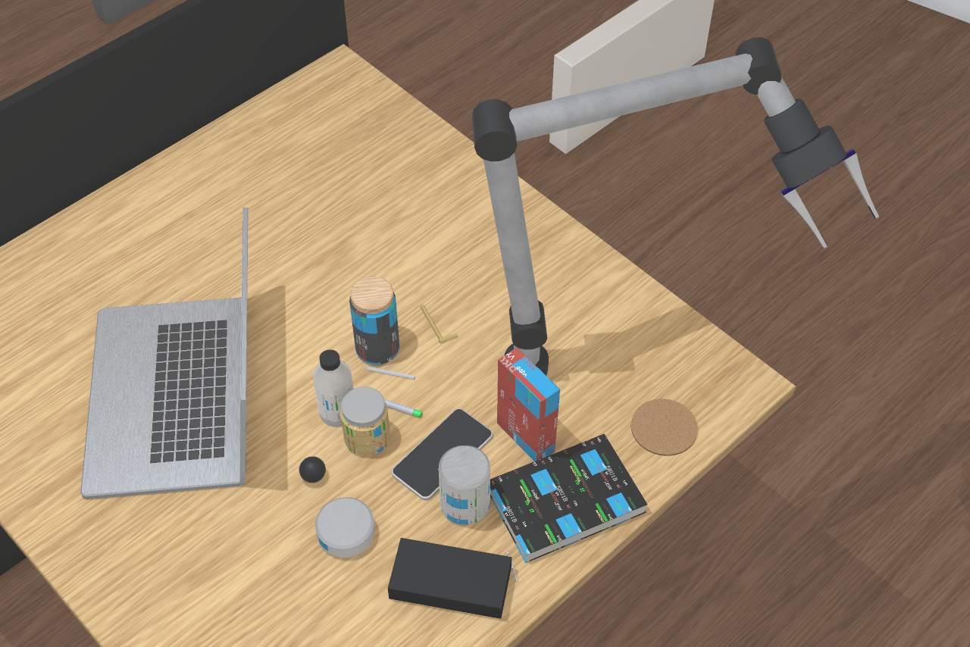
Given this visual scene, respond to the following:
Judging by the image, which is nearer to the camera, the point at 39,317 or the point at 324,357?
the point at 324,357

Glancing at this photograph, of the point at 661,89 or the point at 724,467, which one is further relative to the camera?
the point at 724,467

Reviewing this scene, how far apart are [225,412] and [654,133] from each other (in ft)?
6.372

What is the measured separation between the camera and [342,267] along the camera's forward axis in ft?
7.372

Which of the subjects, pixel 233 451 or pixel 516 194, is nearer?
pixel 516 194

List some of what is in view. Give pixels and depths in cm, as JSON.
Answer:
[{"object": "box", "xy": [527, 404], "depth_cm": 192.0}, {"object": "bottle", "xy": [331, 386], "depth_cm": 197.0}]

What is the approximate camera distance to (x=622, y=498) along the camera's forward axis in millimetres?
1948

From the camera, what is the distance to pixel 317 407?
2073mm

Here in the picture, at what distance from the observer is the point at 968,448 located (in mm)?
3037

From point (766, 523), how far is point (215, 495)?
1402mm

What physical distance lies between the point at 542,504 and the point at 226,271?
0.698 meters

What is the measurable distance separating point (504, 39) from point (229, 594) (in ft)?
7.859

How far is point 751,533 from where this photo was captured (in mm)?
2902

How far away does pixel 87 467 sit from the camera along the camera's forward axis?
6.538ft

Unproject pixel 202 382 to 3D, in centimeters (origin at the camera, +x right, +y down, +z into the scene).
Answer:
(-44.6, 9.4, 208.7)

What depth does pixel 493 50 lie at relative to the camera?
386.5 centimetres

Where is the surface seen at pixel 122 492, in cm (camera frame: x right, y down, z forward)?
(-54.0, 25.2, 196.7)

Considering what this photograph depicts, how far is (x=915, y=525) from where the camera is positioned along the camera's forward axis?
2916 mm
